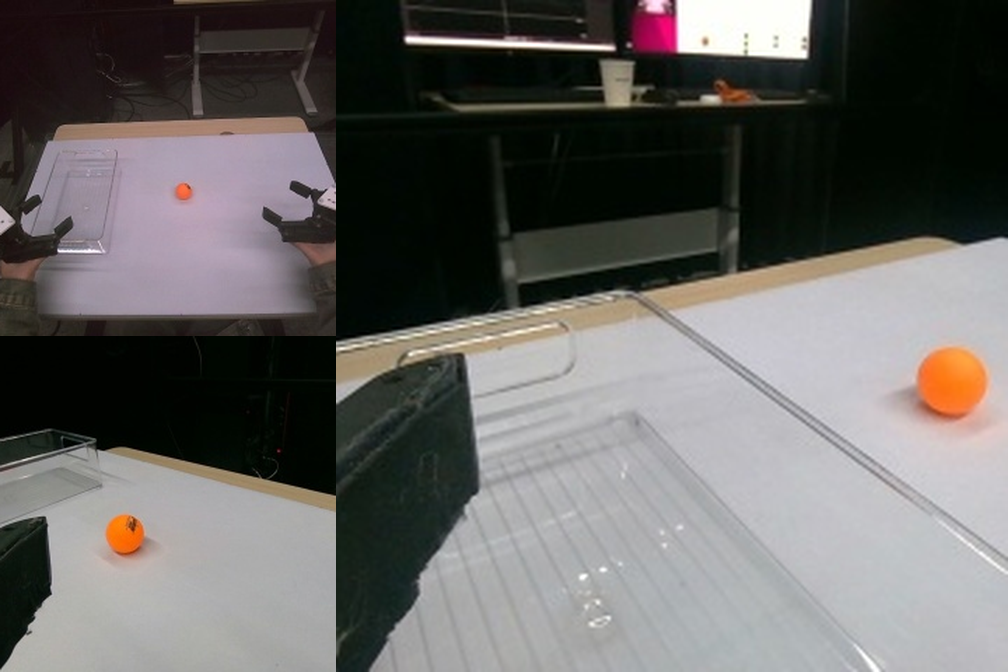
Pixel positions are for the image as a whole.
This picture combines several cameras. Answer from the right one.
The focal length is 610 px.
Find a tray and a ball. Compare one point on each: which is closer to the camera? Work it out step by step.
Tray: pixel (656, 533), depth ≈ 28.0 cm
Ball: pixel (953, 382), depth ≈ 35.6 cm
Comparison: 28.0 < 35.6
Answer: tray
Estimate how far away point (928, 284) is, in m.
0.59
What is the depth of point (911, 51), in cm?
145.9
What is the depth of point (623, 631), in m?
0.23
